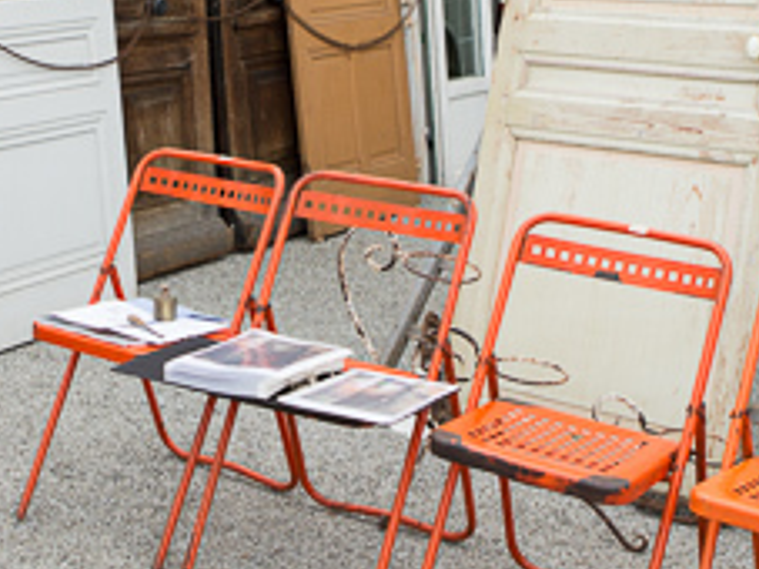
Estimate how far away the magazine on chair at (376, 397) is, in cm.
306.4
